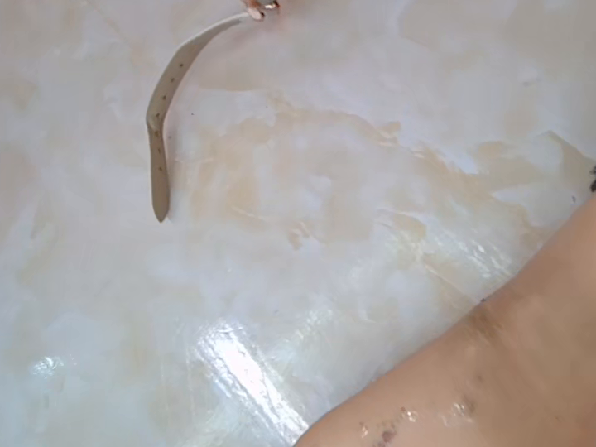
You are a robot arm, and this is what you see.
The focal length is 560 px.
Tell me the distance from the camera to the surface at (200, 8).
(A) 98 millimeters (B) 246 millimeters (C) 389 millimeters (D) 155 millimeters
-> (B) 246 millimeters
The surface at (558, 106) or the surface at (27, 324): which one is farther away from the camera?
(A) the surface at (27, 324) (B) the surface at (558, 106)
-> (A) the surface at (27, 324)
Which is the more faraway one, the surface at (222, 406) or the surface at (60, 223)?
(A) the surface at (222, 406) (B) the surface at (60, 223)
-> (B) the surface at (60, 223)
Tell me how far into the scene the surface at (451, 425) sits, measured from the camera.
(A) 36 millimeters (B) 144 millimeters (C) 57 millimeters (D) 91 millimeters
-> (B) 144 millimeters
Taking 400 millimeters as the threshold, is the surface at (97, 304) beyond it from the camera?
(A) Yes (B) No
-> (B) No
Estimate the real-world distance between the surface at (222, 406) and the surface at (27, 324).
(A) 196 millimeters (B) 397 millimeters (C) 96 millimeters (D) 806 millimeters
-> (C) 96 millimeters
